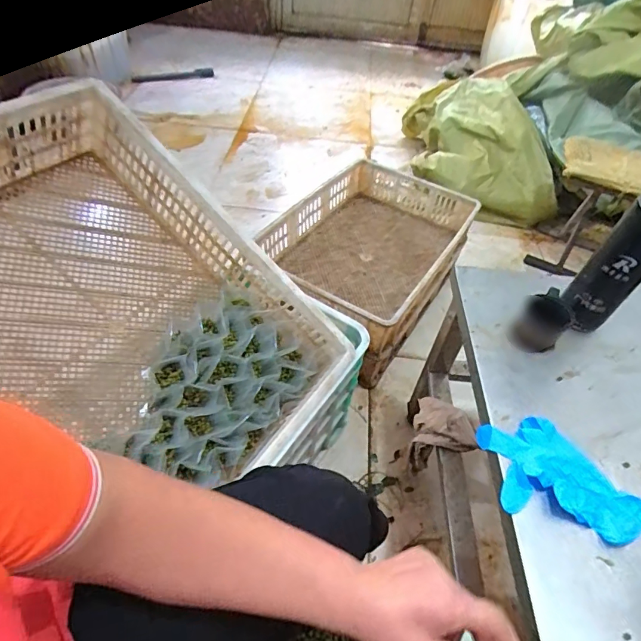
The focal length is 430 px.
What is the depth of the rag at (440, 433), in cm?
80.4
